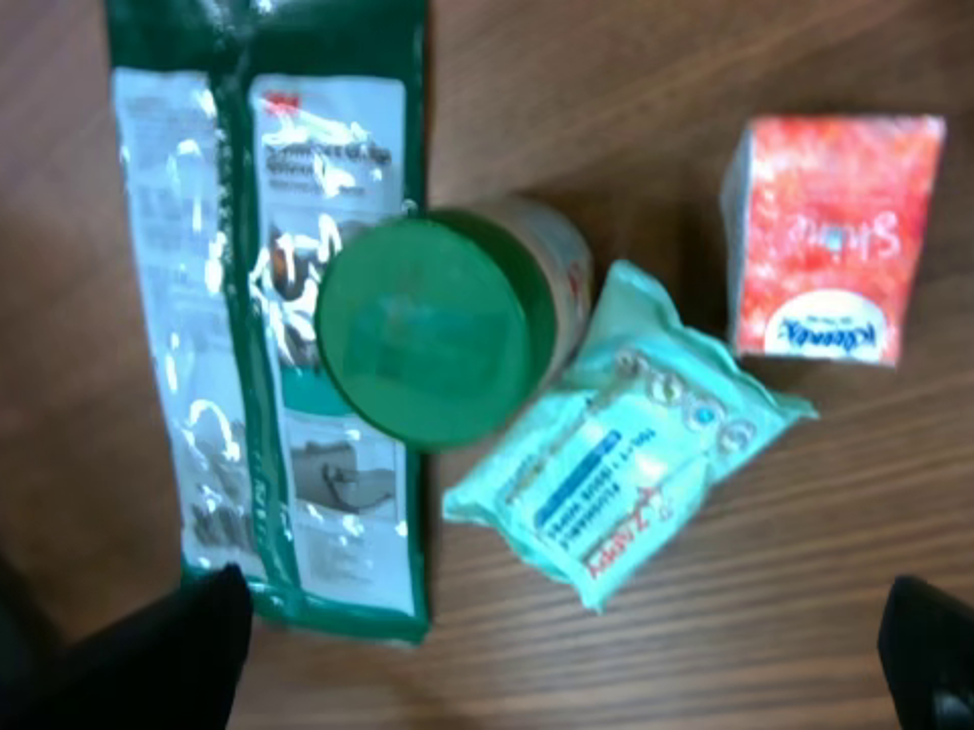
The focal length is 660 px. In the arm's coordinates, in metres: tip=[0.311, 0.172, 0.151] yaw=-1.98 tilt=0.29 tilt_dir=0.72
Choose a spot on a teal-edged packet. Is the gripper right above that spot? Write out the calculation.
Teal-edged packet: pixel (654, 418)
Spot straight below the gripper: (671, 351)
Gap right in the image ≈ -0.004 m
Gap up in the image ≈ -0.023 m
Image right, in the arm's axes = (cos(yaw), sin(yaw)) = (cos(-1.98), sin(-1.98)) = (-0.398, -0.917)
Image up, in the arm's axes = (-sin(yaw), cos(yaw)) = (0.917, -0.398)
Move = gap right · image right + gap up · image up = -0.004 · (-0.398, -0.917) + (-0.023) · (0.917, -0.398) = (-0.019, 0.013) m
Target = tip + move = (0.311, 0.172) + (-0.019, 0.013) = (0.292, 0.185) m
Distance to move = √((-0.019)² + 0.013²) = 0.023 m
Lined up (within 0.02 m)? 0.023 ≥ 0.02, so no
